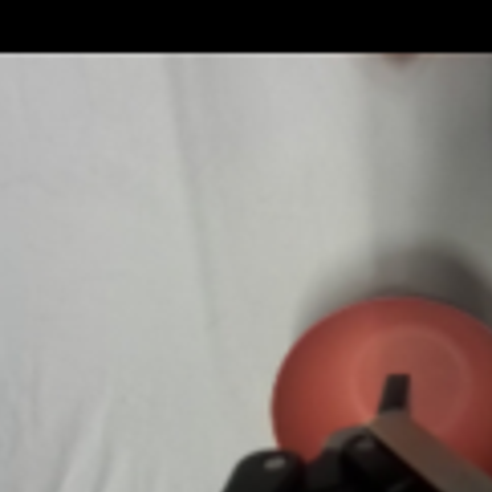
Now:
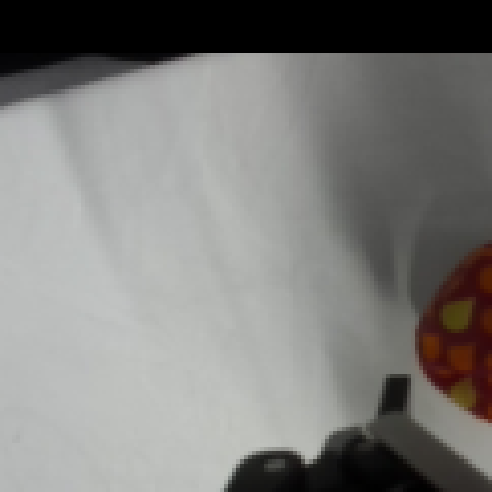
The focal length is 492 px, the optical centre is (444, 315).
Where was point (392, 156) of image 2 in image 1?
out of view
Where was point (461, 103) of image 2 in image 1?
out of view
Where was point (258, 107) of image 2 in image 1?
out of view
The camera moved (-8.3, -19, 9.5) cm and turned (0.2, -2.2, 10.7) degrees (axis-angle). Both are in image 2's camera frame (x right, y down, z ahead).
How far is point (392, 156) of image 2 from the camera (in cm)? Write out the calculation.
Same point in image 1: out of view, so can't triangulate
Estimated depth ~ 19.0 cm
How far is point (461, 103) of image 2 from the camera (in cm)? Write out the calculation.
Same point in image 1: out of view, so can't triangulate
Estimated depth ~ 18.4 cm
